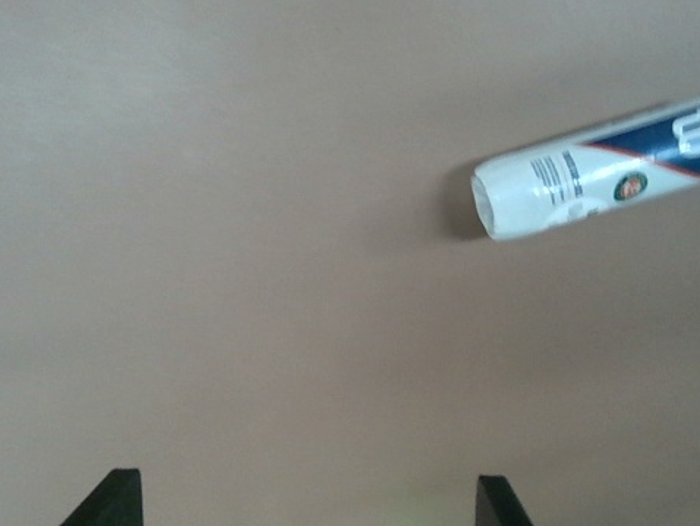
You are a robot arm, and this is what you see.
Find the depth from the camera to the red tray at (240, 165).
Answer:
no red tray in this image
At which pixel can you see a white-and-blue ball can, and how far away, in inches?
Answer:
(607, 167), 18.9in
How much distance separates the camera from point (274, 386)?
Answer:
23.7in
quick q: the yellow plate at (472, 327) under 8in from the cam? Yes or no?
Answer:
can't see any yellow plate
